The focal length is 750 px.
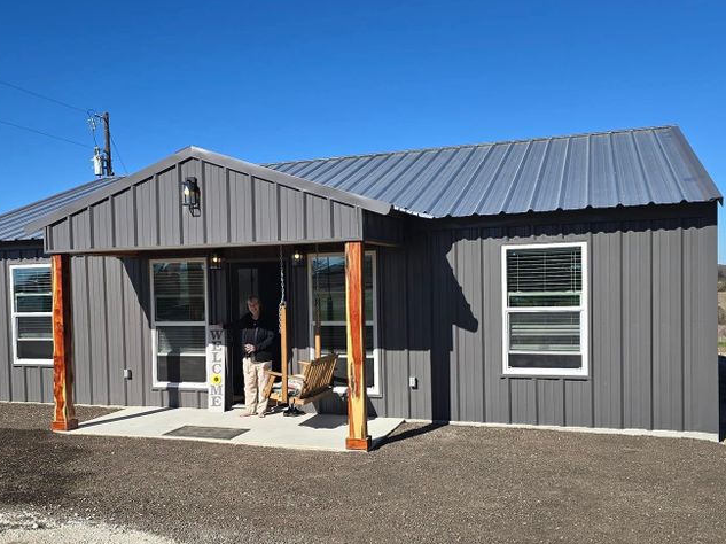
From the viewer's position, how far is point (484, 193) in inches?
398

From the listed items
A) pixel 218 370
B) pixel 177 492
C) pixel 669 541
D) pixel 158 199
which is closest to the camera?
pixel 669 541

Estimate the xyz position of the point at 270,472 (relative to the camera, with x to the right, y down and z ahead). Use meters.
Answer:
(-0.87, 1.88, 6.86)

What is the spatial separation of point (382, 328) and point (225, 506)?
438cm

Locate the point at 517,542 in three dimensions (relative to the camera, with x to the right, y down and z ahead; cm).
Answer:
(103, 182, 505)

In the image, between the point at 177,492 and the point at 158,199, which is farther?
the point at 158,199

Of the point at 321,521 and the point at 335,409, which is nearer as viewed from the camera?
the point at 321,521

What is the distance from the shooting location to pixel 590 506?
5.91 meters

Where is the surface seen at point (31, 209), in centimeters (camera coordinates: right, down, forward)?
(-572, -109, 1247)

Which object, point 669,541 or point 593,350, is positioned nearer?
point 669,541

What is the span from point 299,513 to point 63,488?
2201 mm

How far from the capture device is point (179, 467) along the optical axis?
275 inches

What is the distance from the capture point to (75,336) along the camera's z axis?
10996mm

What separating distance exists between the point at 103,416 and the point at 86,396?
1.22 m

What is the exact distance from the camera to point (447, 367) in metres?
9.52

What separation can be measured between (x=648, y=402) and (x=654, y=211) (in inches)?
85.0

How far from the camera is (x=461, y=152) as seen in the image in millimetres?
12686

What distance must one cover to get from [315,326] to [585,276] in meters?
3.43

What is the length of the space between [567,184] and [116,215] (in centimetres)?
564

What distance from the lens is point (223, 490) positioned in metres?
6.19

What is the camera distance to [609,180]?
32.2ft

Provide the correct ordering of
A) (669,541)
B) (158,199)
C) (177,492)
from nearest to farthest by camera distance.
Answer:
(669,541) < (177,492) < (158,199)

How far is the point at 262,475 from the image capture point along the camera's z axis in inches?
265
